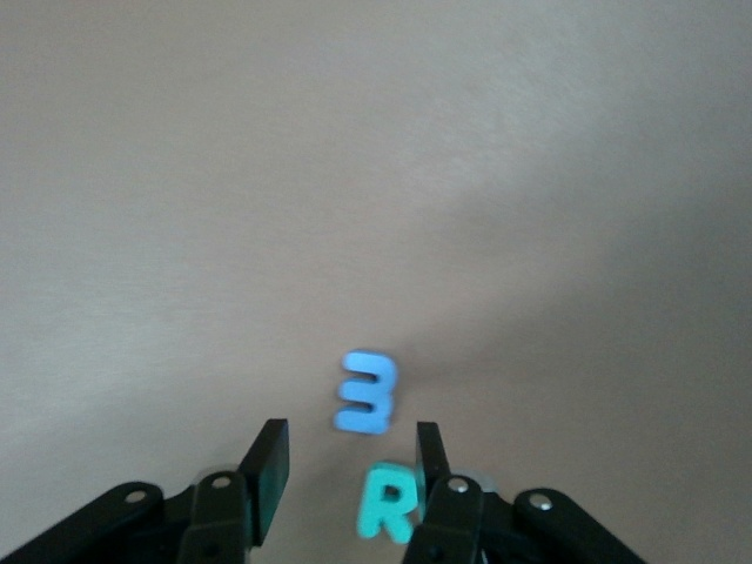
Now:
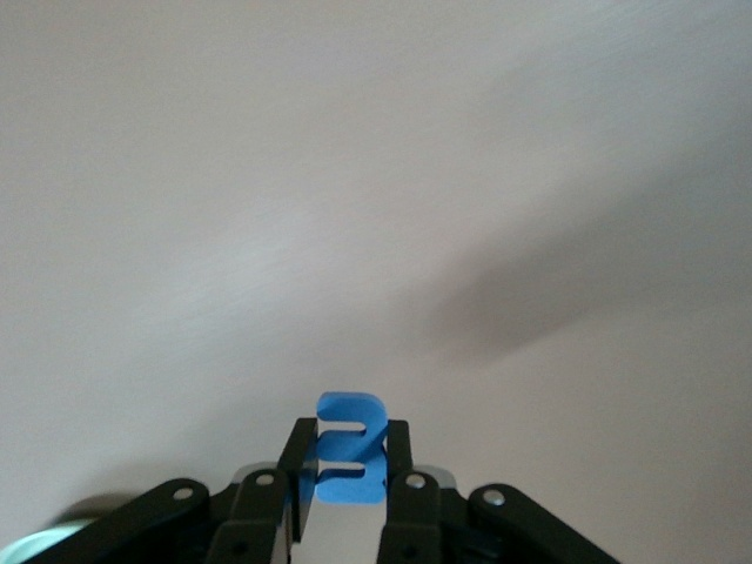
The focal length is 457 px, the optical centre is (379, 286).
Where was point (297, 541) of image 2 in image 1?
on the gripper
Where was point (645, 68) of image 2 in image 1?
[134, 125]
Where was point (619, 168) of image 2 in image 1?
[114, 211]
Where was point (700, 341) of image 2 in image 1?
[194, 385]
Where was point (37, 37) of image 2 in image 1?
out of view
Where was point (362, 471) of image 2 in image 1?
moved
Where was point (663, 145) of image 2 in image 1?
[151, 194]
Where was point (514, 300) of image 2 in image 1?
[13, 333]
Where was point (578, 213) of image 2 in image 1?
[77, 250]
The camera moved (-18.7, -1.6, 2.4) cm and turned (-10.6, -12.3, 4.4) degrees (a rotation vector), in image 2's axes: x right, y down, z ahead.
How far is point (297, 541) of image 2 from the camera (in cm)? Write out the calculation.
Same point in image 1: it moves with the camera, so can't triangulate
Depth by eye ≈ 12.9 cm
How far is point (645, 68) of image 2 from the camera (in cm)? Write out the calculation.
Same point in image 1: (134, 125)
Lens distortion: small
With the camera's turn undone = (134, 125) rotated by (10.6, 12.3, -4.4) degrees = (221, 58)
Parallax in x = 221 - 645 = -424 px
Pixels from centre = 221 - 379 = -158 px
Depth = (focal length * move right - pixels from centre * move ahead) / parallax = (457 * (-18.7) - (-158) * 2.4) / (-424) = (-8545.9 - (-379.2)) / (-424) = -8166.7 / (-424) = 19.3 cm
